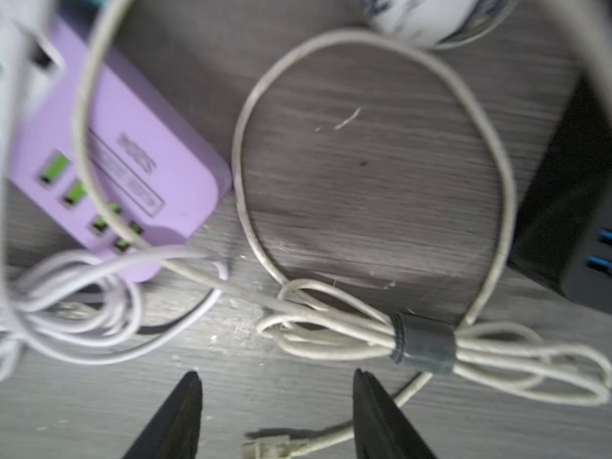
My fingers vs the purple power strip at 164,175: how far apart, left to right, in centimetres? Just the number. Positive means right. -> -3.9
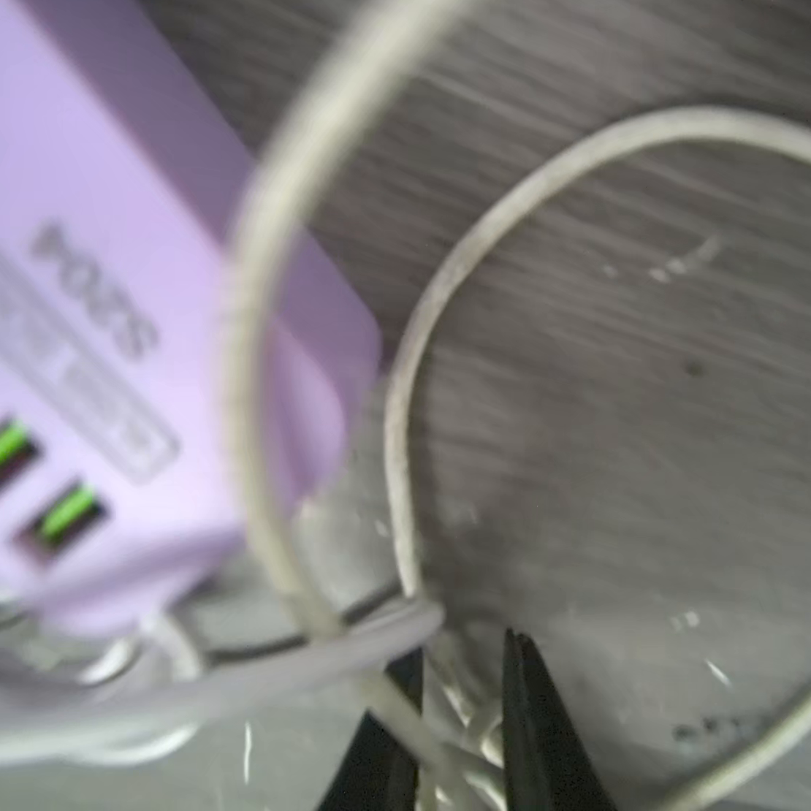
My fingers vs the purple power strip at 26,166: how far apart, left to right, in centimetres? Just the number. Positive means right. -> -4.1
